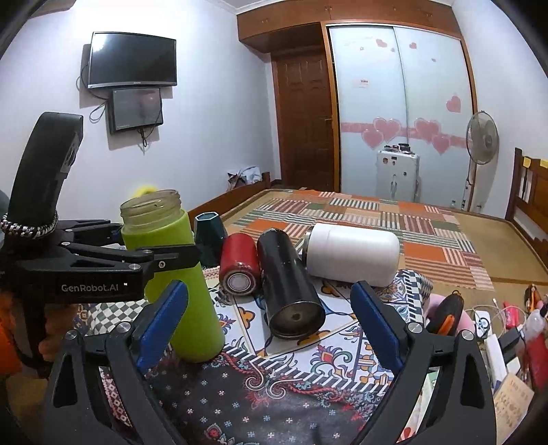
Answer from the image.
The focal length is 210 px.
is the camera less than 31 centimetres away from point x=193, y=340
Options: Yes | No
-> Yes
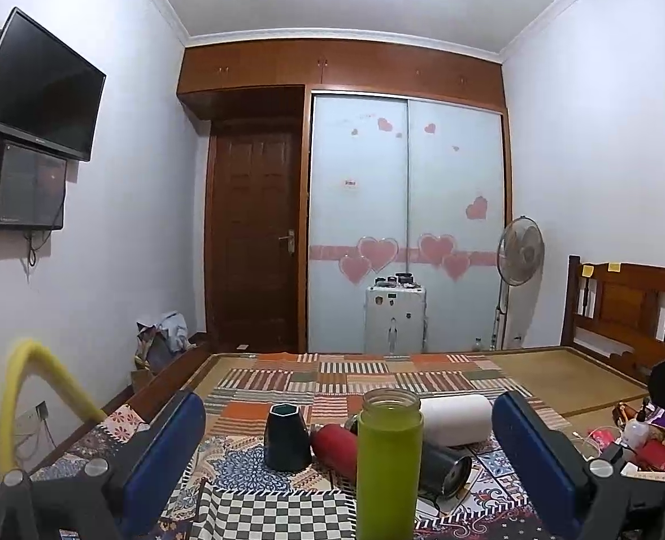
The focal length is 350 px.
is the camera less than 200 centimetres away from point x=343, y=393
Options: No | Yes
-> Yes
